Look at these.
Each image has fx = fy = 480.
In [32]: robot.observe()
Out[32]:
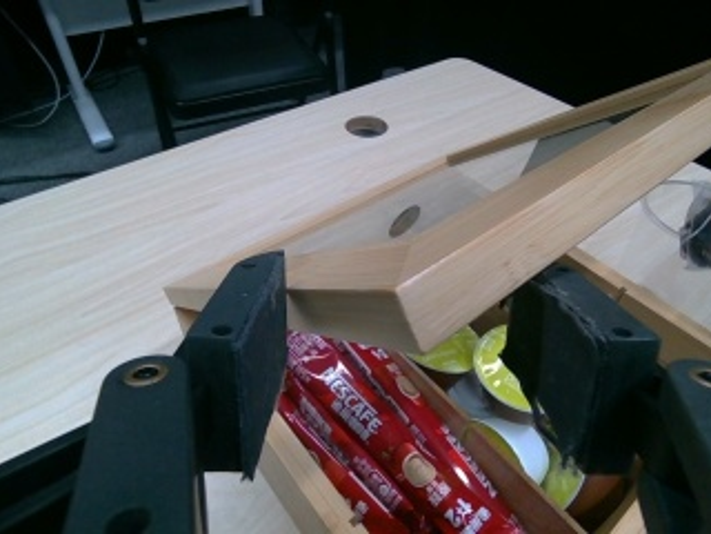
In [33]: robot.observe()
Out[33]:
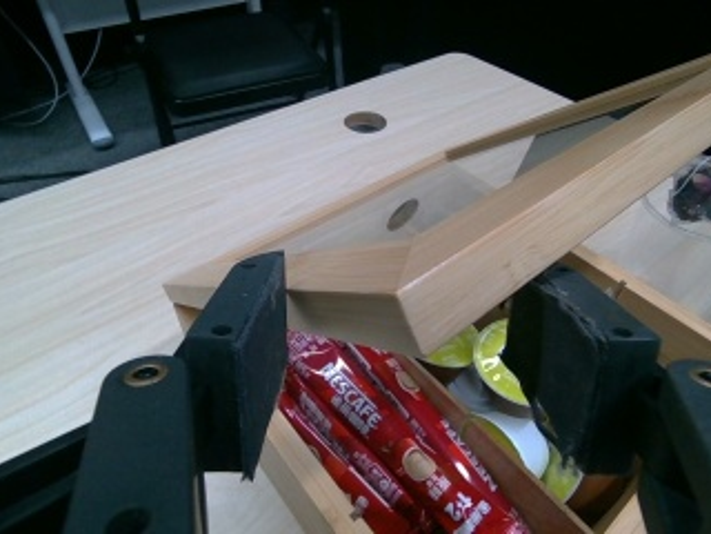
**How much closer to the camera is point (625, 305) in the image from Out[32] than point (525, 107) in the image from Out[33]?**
309 mm.

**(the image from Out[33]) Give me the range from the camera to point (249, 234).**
423 mm.

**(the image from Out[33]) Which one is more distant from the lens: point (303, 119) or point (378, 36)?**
Point (378, 36).

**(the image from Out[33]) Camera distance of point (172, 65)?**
1135 mm.

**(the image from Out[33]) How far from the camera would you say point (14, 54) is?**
1781 mm.

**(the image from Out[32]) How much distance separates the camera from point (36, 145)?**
1698 mm.

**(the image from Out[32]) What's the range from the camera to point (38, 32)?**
1769 mm.

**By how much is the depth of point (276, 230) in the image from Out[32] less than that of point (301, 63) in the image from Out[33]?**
722 mm.

